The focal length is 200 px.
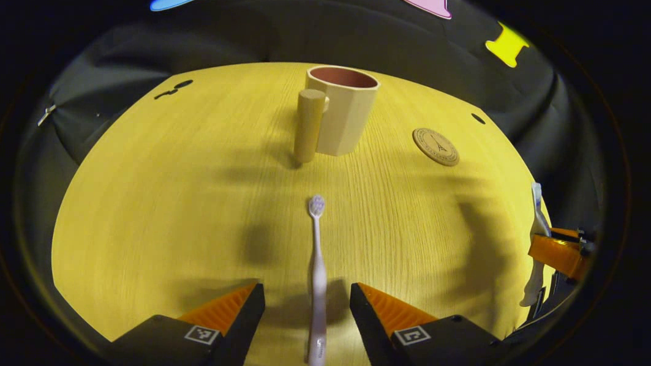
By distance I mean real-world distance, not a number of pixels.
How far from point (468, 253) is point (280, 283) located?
0.218 metres

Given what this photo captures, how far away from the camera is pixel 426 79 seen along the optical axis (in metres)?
0.464

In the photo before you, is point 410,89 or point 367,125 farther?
point 410,89

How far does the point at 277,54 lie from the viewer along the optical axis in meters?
0.411

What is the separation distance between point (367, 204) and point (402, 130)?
0.584 ft

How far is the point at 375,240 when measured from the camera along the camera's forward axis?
0.576ft

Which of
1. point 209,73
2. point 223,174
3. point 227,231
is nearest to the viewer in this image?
point 227,231

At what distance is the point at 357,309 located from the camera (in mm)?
110

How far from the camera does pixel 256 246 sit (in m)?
0.154

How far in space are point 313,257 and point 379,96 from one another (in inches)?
14.60

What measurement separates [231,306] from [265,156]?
17.9 cm

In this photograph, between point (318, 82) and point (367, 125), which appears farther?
point (367, 125)

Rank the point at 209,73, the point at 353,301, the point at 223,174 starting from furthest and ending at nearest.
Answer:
1. the point at 209,73
2. the point at 223,174
3. the point at 353,301

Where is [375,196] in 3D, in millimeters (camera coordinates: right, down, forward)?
(54, 16, 207)

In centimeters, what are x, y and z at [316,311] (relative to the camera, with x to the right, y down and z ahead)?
(-0.4, 11.3, 12.2)

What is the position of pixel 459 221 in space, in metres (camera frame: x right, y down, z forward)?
(0.173, 0.050, 0.205)

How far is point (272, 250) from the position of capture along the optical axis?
0.155 meters

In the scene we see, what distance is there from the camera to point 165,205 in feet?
0.517

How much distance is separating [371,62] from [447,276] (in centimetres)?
57.0

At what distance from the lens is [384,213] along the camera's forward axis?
195 mm

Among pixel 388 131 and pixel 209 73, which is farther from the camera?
pixel 209 73

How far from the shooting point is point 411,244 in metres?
0.178

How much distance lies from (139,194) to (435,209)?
359 mm
